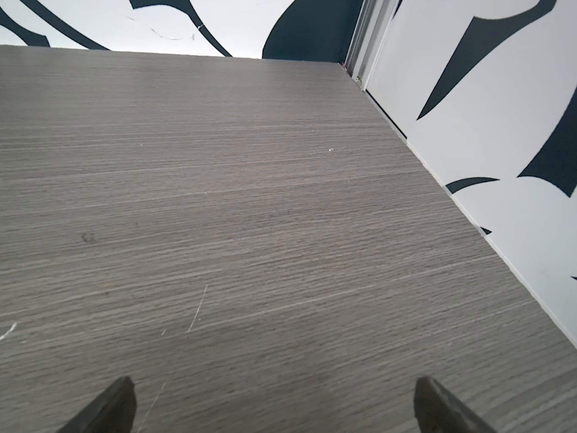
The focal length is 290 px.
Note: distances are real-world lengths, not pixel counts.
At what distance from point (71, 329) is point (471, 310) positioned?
248 millimetres

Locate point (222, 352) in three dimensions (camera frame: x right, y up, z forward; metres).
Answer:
(-0.035, -0.068, 0.149)

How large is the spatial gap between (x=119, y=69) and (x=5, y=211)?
0.199m

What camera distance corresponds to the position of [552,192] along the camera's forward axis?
25.9 centimetres

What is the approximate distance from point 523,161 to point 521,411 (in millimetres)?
208

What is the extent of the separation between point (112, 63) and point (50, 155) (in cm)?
15.6

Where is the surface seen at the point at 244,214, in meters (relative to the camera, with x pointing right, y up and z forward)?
(-0.034, 0.001, 0.215)

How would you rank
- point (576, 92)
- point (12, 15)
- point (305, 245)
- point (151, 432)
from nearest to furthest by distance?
point (151, 432)
point (305, 245)
point (576, 92)
point (12, 15)

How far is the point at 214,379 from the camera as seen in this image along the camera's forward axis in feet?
0.461

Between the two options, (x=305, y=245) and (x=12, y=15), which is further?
(x=12, y=15)

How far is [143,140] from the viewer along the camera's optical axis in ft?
0.808

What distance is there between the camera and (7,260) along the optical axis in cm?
15.6

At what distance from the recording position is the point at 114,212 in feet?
0.629

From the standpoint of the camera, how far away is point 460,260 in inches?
9.13

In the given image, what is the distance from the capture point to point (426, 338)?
18.1 centimetres

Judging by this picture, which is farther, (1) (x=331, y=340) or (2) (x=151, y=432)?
(1) (x=331, y=340)

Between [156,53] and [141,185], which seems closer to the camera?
[141,185]

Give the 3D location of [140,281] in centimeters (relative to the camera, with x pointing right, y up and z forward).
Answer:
(-8.7, -3.6, 16.5)

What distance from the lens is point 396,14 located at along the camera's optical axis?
15.92 inches

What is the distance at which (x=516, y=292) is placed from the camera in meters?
0.222

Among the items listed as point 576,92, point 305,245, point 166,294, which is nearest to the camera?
point 166,294

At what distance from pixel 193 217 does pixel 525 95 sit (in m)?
0.310

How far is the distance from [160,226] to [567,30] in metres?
0.348
